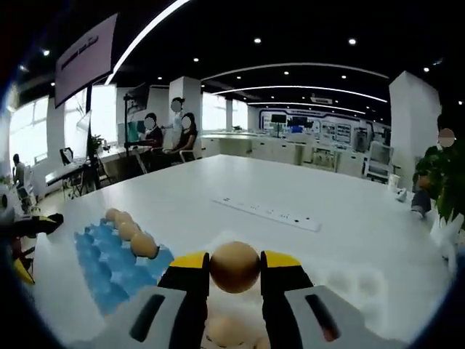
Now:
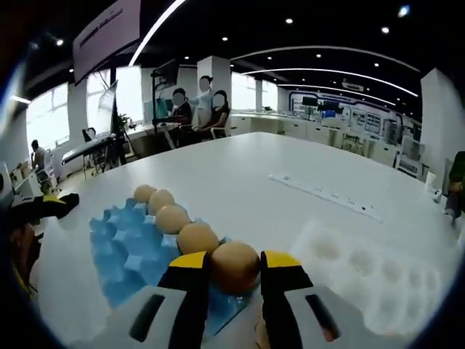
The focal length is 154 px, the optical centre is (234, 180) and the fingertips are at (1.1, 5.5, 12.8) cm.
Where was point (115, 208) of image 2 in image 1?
[92, 225]
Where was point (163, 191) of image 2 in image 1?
[126, 214]
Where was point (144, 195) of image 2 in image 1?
[114, 216]
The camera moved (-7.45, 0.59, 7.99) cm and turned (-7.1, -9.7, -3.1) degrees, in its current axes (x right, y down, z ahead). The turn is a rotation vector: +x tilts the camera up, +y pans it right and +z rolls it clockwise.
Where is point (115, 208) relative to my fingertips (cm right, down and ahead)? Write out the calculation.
Match in image 1: (92, 225)
Lens distortion: too large to triangulate
Depth ≈ 19.9 cm
Right of the camera ≈ -20.3 cm
Down from the camera ≈ 4.7 cm
From the fingertips = (right, down, depth) − fingertips = (-20.3, 4.7, 19.9) − (1.1, 5.5, 12.8) = (-21.4, -0.8, 7.1) cm
Would closing now pinch that exact spot? no
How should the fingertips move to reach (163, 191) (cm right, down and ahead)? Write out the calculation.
Match in image 1: (126, 214)
Lens distortion: too large to triangulate
Depth ≈ 20.3 cm
Right of the camera ≈ -10.2 cm
Down from the camera ≈ 1.6 cm
From the fingertips = (right, down, depth) − fingertips = (-10.2, 1.6, 20.3) − (1.1, 5.5, 12.8) = (-11.3, -3.9, 7.5) cm
Would closing now pinch that exact spot? no
